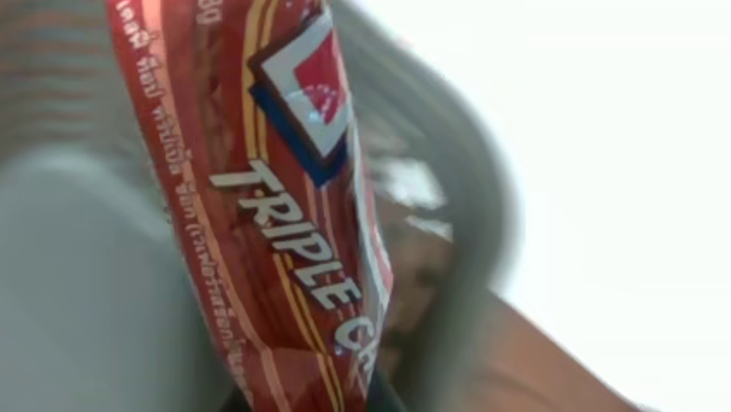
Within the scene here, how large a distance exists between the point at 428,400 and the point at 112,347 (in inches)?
10.19

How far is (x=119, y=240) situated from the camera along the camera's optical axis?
41.4cm

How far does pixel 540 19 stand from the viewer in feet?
1.35

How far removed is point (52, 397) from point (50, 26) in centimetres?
23.4

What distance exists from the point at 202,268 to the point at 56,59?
1.113 feet

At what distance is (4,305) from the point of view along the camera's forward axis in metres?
0.36

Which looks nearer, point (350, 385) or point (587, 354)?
point (350, 385)

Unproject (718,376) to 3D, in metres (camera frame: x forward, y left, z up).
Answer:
(0.558, -0.323, -0.156)

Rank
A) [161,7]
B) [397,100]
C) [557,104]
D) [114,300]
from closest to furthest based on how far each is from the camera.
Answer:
[161,7] → [397,100] → [114,300] → [557,104]

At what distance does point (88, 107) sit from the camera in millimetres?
378

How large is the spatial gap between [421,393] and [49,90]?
312 mm

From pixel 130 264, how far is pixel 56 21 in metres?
0.18

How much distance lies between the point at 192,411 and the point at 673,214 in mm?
396

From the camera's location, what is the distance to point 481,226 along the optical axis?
264 mm

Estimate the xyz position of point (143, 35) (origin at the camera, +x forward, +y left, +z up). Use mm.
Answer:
(59, 25, 19)

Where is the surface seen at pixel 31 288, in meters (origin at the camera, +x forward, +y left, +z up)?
(0.369, 0.231, -0.058)

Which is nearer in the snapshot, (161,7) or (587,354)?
(161,7)

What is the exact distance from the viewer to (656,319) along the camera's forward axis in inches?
21.51

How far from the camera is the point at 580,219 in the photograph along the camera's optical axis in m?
0.51

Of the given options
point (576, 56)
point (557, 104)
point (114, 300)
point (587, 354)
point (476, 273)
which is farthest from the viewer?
point (587, 354)

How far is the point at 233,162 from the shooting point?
0.06 m

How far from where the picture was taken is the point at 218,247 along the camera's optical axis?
0.06 m

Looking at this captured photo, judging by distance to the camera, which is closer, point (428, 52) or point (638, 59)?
point (638, 59)
